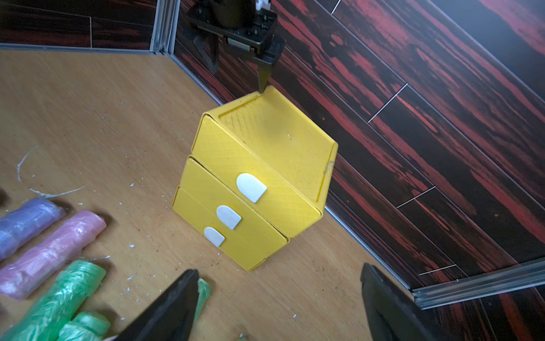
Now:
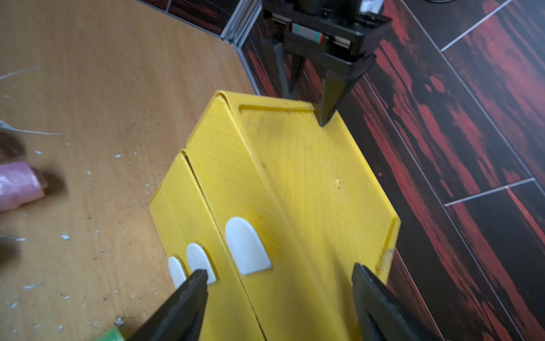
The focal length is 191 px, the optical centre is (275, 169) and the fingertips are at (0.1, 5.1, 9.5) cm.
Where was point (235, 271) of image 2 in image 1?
[250, 206]
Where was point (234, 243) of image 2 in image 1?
[245, 188]
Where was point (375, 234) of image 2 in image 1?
[320, 156]
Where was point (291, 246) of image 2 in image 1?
[271, 174]
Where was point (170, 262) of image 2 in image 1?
[206, 231]
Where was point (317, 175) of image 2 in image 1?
[275, 136]
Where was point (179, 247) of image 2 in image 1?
[209, 219]
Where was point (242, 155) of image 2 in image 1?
[231, 142]
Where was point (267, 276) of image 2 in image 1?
[266, 196]
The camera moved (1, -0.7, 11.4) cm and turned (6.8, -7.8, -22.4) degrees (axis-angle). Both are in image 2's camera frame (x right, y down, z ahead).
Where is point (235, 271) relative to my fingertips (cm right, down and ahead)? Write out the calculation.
In image 1: (250, 206)
Lens distortion: small
With the camera's turn undone = (250, 206) rotated by (-6.8, 7.8, 22.4) degrees = (258, 221)
Parallax in y = 221 - 271 = -50 px
Pixels from centre = 221 - 169 = 52 px
Depth = (focal length × move down - pixels from centre × move ahead) / parallax = (191 × (-0.7) - 52 × 11.4) / (-50) = (-133.7 - 592.8) / (-50) = -726.5 / (-50) = 14.5 cm
Right of the camera ≈ -3.1 cm
Down from the camera ≈ 7.3 cm
Offset = (right, down, depth) - fingertips = (-3.1, 7.3, 14.5) - (0.1, 5.1, 9.5) = (-3.2, 2.2, 5.0) cm
Between the fingers? no
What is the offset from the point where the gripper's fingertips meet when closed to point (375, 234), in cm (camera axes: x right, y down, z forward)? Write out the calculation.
In image 1: (320, 156)
Lens distortion: small, but non-square pixels can throw off triangulation
Depth by eye ≈ 19.9 cm
Right of the camera ≈ 10.3 cm
Down from the camera ≈ 6.4 cm
Offset = (right, down, depth) - fingertips = (10.3, 6.4, 19.9) - (0.1, 5.1, 9.5) = (10.2, 1.3, 10.4) cm
Between the fingers? no
